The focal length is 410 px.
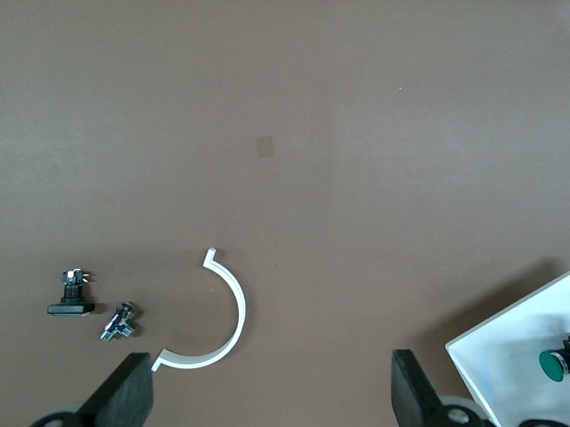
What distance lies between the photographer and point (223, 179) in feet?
1.943

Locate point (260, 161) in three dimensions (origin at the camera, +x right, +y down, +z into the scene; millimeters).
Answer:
(-35, -76, 591)

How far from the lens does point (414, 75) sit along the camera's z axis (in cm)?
58.3

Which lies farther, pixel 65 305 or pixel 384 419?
pixel 384 419

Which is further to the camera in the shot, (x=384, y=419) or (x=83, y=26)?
(x=384, y=419)

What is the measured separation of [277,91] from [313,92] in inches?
2.09

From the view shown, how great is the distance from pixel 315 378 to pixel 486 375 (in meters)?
0.240

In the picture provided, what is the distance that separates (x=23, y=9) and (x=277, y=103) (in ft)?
1.241

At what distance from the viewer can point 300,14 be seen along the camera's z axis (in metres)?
0.576

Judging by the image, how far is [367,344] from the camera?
60.9cm

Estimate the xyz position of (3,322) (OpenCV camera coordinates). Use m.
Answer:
(-0.409, 0.159, 0.604)

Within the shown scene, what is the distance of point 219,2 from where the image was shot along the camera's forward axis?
22.64 inches

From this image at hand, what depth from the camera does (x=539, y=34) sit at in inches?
22.78

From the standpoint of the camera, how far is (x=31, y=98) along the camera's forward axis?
1.915 ft

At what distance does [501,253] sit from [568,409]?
0.776 feet

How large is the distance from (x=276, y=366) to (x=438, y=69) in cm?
50.2

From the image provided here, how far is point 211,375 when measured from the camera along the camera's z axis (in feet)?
2.001

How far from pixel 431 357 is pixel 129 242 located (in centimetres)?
48.3

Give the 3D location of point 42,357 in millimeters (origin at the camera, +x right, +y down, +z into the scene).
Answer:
(-355, 211, 607)

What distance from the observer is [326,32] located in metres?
0.578
